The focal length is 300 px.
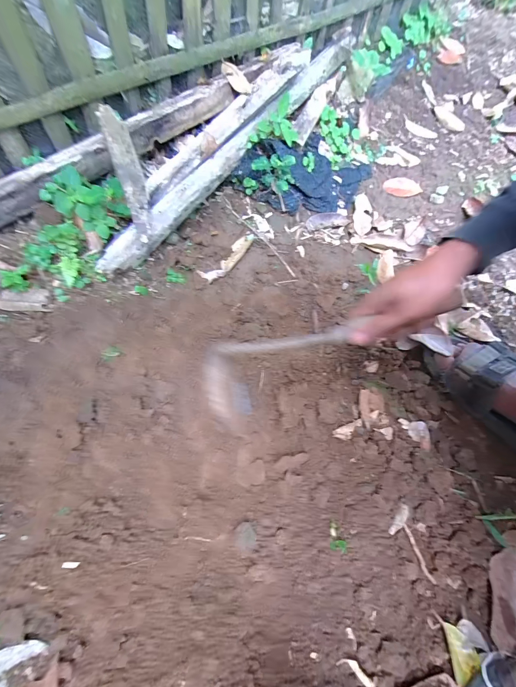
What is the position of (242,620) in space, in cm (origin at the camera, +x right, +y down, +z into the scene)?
(-2.0, 35.2, 36.9)

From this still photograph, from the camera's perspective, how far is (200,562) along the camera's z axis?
397 millimetres

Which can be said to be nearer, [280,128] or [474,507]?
[474,507]

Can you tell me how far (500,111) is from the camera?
3.047 feet

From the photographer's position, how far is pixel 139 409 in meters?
0.490

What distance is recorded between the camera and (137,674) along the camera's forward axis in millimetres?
354

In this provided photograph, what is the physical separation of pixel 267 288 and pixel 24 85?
500 mm

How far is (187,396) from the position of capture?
0.507 meters

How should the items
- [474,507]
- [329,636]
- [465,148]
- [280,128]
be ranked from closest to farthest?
[329,636], [474,507], [280,128], [465,148]

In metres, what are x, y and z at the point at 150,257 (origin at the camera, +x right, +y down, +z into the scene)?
(-0.204, -0.161, 0.563)

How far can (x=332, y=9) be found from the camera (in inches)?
28.77

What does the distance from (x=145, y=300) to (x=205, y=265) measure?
14.4 cm

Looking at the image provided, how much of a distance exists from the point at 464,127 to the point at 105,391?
1.151 m

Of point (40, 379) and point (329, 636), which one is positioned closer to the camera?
point (329, 636)

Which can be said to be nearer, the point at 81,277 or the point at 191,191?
the point at 81,277

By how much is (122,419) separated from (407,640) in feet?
1.603

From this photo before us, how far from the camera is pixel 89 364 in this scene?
0.502 m

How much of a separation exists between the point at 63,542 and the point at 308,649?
348 millimetres

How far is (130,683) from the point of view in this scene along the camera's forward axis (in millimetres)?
349

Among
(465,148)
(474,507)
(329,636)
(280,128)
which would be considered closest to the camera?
(329,636)

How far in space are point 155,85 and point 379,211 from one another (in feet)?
1.786

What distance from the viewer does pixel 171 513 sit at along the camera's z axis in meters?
0.425

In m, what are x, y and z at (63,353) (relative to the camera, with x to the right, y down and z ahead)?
(-0.318, 0.017, 0.484)
